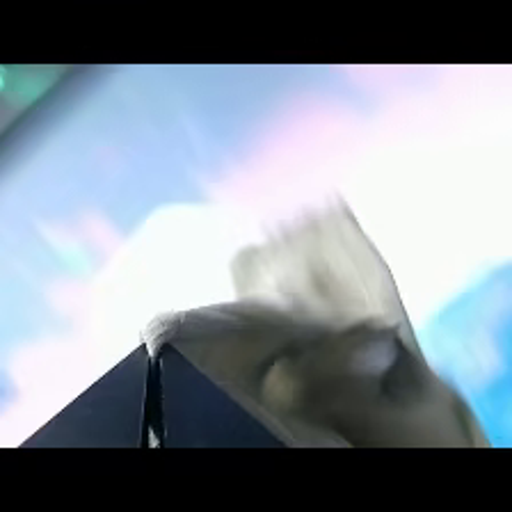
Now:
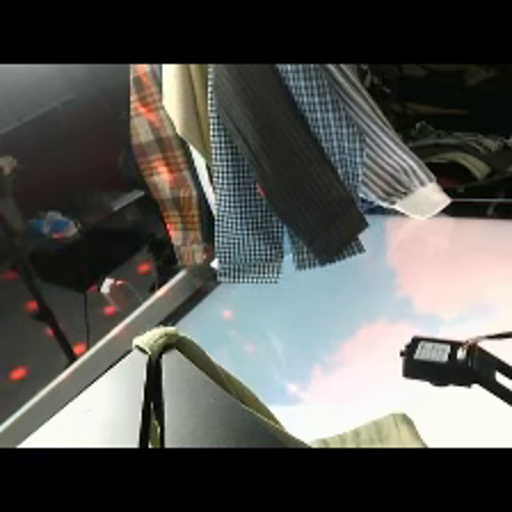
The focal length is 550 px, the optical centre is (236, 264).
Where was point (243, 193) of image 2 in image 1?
out of view
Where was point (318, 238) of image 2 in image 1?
out of view
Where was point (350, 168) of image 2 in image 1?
out of view
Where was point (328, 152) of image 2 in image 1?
out of view
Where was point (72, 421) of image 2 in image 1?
on the gripper
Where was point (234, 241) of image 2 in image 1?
out of view
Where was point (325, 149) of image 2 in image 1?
out of view
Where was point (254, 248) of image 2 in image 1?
out of view
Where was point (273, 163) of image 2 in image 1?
out of view
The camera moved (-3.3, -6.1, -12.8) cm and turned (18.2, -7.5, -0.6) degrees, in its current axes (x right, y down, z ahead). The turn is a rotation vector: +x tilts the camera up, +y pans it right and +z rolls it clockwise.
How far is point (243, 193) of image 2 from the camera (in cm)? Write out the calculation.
Match in image 1: out of view, so can't triangulate
Depth by eye ≈ 72.2 cm
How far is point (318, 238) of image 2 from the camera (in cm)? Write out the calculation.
Match in image 1: out of view, so can't triangulate
Depth by eye ≈ 72.0 cm
